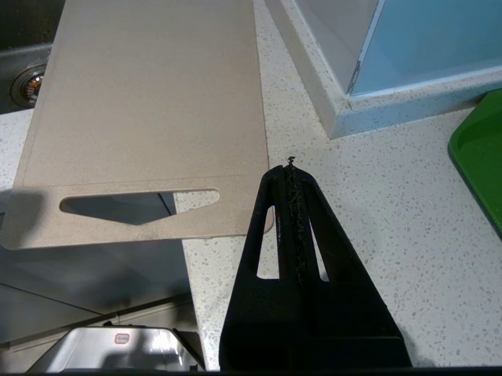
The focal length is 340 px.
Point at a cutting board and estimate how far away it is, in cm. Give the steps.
Pixel: (146, 126)
Edges: (30, 124), (263, 124)
Span in the image = 263 − 30 = 233 px
Real span ≈ 25.6 cm
Distance = focal length × real span ÷ span in the image = 340 × 25.6 ÷ 233 = 37.4 cm
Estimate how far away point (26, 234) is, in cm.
31.2
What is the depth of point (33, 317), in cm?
80.9
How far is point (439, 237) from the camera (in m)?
0.315
